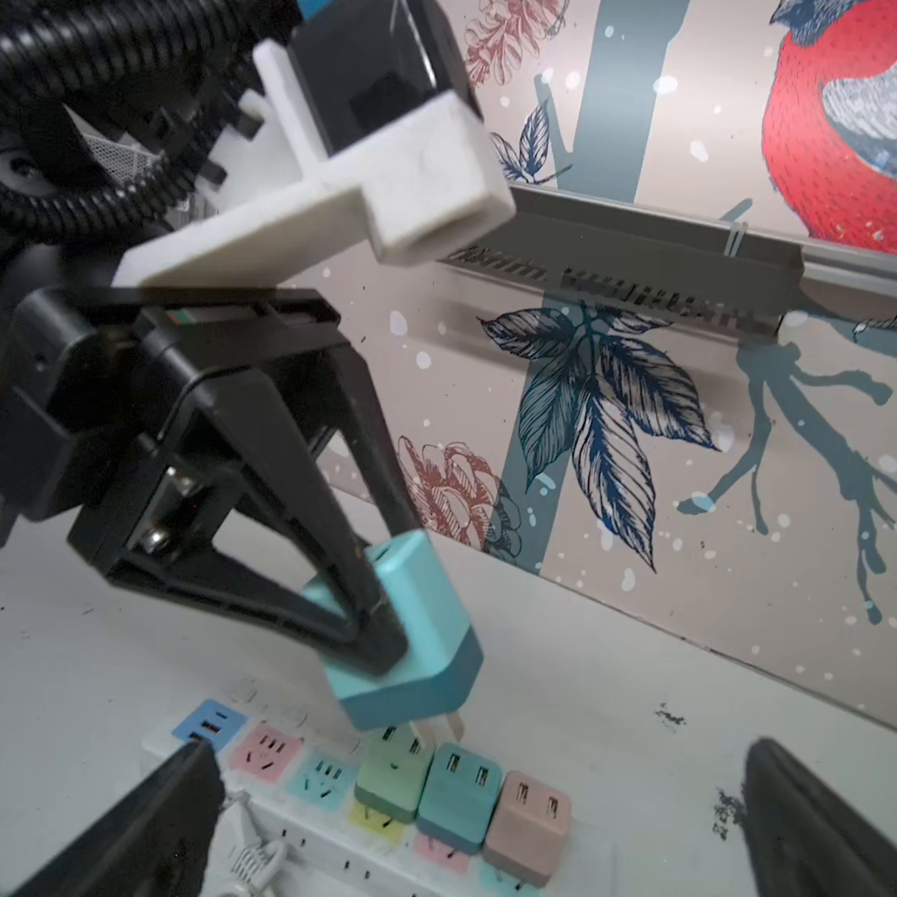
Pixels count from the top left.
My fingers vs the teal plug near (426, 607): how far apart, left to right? Left 13 millimetres
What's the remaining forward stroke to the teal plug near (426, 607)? 52 millimetres
